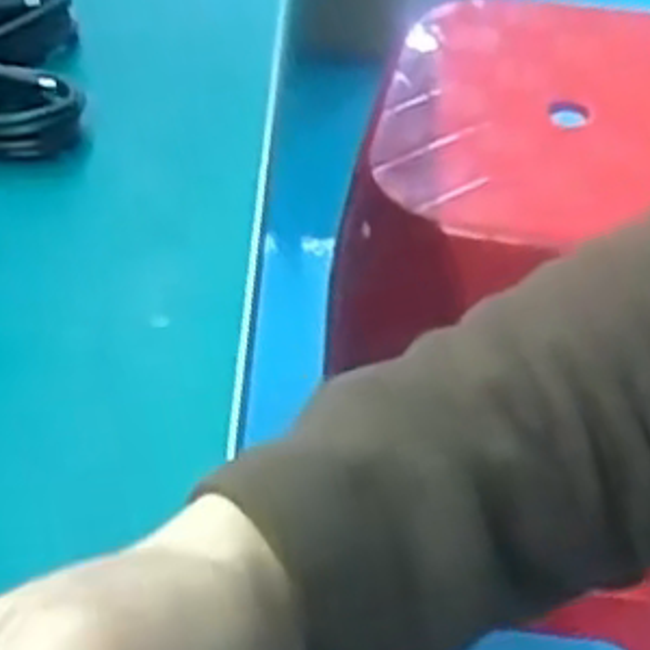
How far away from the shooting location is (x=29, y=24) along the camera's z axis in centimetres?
57.8

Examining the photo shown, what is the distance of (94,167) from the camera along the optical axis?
546 mm

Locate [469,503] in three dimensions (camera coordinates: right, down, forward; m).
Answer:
(0.031, 0.038, 0.289)

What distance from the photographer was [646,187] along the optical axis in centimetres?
96.3

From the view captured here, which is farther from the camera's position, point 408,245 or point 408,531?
point 408,245

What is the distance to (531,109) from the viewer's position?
980 mm

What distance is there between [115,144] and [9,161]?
45 mm

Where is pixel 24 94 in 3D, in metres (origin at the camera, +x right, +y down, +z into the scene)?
(-0.122, -0.094, 0.550)

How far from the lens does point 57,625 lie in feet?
0.730

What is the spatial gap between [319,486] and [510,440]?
0.148ft

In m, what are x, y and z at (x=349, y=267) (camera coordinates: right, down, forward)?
(0.018, -0.041, 0.959)

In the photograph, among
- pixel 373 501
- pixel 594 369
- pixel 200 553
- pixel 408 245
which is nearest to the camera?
pixel 200 553

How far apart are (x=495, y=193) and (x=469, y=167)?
0.093 ft

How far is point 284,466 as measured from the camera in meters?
0.283

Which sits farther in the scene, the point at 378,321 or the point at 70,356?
the point at 378,321

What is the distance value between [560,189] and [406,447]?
2.191 ft

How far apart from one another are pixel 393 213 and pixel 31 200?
0.448 metres

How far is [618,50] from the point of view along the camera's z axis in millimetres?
1003

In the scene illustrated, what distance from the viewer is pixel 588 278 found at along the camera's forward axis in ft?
1.126

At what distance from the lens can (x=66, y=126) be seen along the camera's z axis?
542mm

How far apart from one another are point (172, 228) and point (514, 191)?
16.94 inches

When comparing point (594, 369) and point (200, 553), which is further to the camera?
point (594, 369)

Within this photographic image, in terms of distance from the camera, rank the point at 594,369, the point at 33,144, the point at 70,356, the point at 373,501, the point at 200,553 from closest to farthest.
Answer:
the point at 200,553 < the point at 373,501 < the point at 594,369 < the point at 70,356 < the point at 33,144
